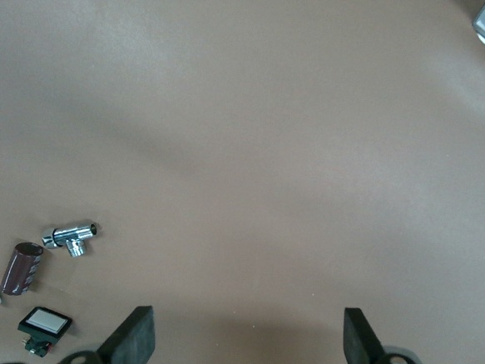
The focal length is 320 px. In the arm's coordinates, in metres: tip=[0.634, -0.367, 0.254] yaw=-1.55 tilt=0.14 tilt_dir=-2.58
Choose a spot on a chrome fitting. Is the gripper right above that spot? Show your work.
Chrome fitting: pixel (56, 237)
Going straight down, the gripper lands at: (245, 209)
Offset right in the image ≈ -0.233 m
Offset up in the image ≈ -0.022 m
Image right, in the arm's axes = (cos(yaw), sin(yaw)) = (cos(-1.55), sin(-1.55)) = (0.021, -1.000)
Image up, in the arm's axes = (-sin(yaw), cos(yaw)) = (1.000, 0.021)
Move = offset right × image right + offset up × image up = -0.233 × (0.021, -1.000) + (-0.022) × (1.000, 0.021) = (-0.027, 0.233) m
Goal = tip + move = (0.634, -0.367) + (-0.027, 0.233) = (0.607, -0.134) m
Length of the move = √((-0.027)² + 0.233²) = 0.235 m
Lined up (within 0.02 m)? 0.235 ≥ 0.02, so no
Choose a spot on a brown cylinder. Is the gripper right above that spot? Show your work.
Brown cylinder: pixel (27, 254)
Going straight down, the gripper lands at: (245, 209)
Offset right in the image ≈ -0.268 m
Offset up in the image ≈ -0.040 m
Image right, in the arm's axes = (cos(yaw), sin(yaw)) = (cos(-1.55), sin(-1.55)) = (0.021, -1.000)
Image up, in the arm's axes = (-sin(yaw), cos(yaw)) = (1.000, 0.021)
Move = offset right × image right + offset up × image up = -0.268 × (0.021, -1.000) + (-0.040) × (1.000, 0.021) = (-0.046, 0.267) m
Goal = tip + move = (0.634, -0.367) + (-0.046, 0.267) = (0.588, -0.100) m
Length of the move = √((-0.046)² + 0.267²) = 0.271 m
Lined up (within 0.02 m)? 0.271 ≥ 0.02, so no
